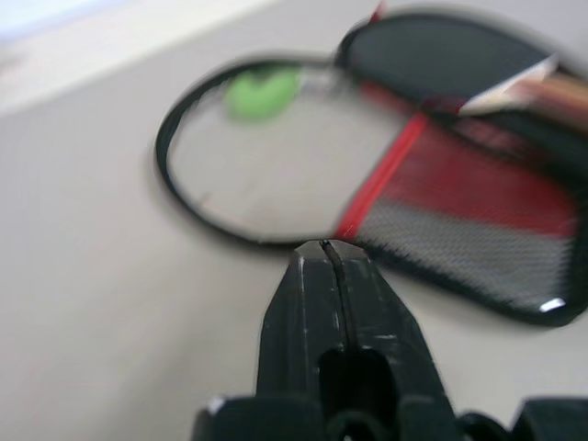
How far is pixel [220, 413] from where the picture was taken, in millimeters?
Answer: Close to 51mm.
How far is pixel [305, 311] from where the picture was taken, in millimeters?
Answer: Close to 64mm.
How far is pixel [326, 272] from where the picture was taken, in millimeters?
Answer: Close to 73mm.
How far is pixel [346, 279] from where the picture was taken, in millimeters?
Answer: Close to 71mm.
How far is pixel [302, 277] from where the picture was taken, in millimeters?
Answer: Close to 72mm.
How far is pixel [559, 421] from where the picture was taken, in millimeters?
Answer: Close to 50mm.
